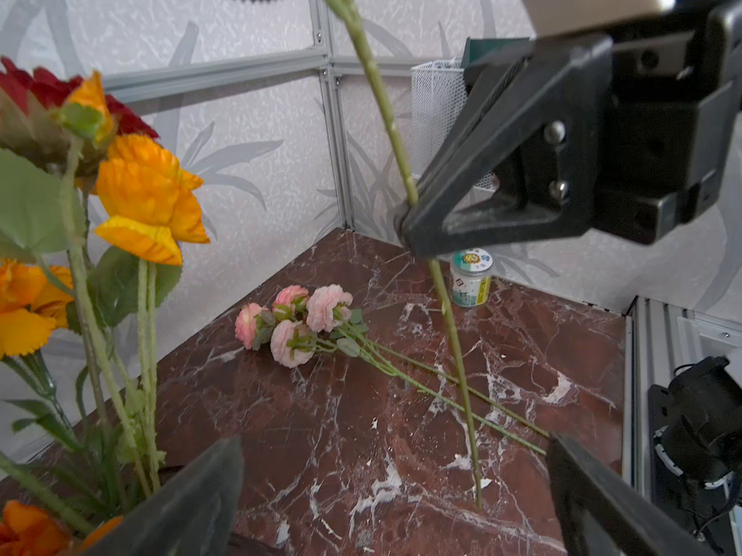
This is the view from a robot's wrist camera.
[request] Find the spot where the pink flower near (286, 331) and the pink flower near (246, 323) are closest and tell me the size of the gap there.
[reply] About 0.041 m
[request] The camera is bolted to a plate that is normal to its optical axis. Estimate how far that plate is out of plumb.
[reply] About 38 degrees
